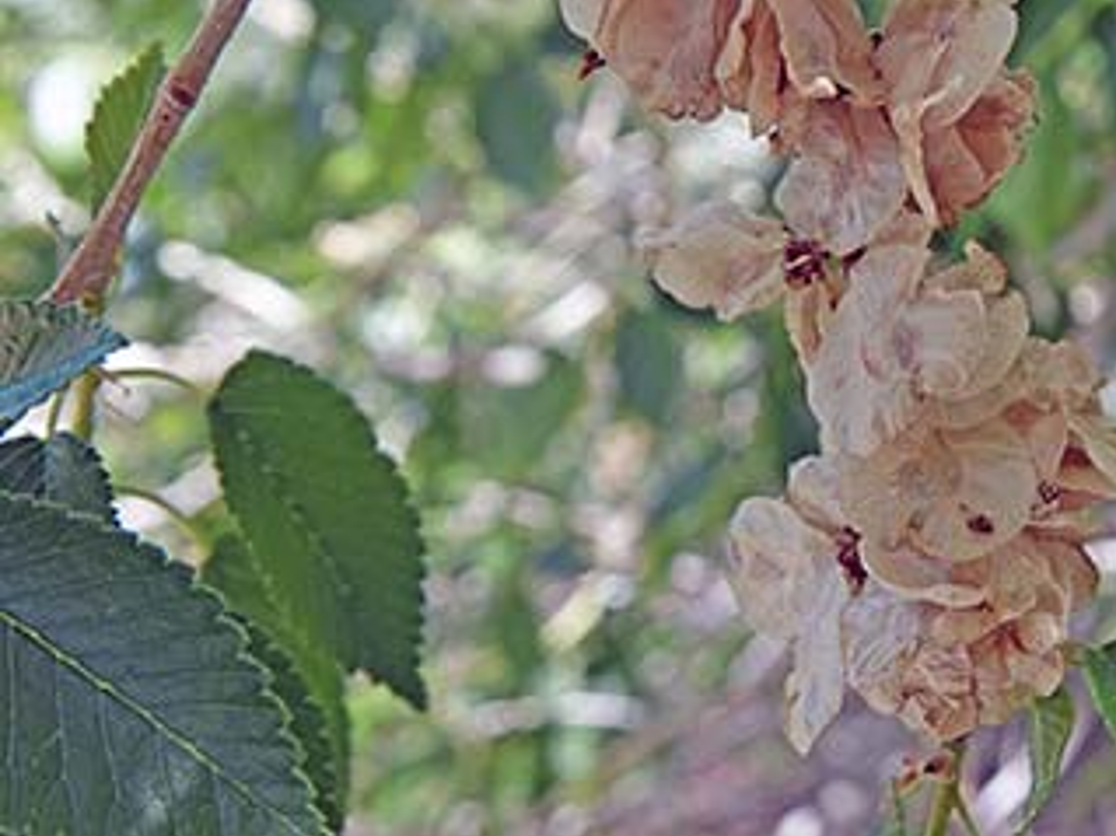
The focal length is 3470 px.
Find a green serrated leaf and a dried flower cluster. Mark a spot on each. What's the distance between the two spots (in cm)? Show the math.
Green serrated leaf: pixel (323, 515), depth ≈ 28.8 cm
Dried flower cluster: pixel (855, 222), depth ≈ 23.7 cm
Gap in the image plane ≈ 5.0 cm
Depth gap = 28.8 - 23.7 = 5.1 cm
Straight-line distance = sqrt(gap in the image plane^2 + depth gap^2) = sqrt(5.0^2 + 5.1^2) = 7.1 cm
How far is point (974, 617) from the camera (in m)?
0.24
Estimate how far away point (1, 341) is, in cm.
23.8
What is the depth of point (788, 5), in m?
0.24
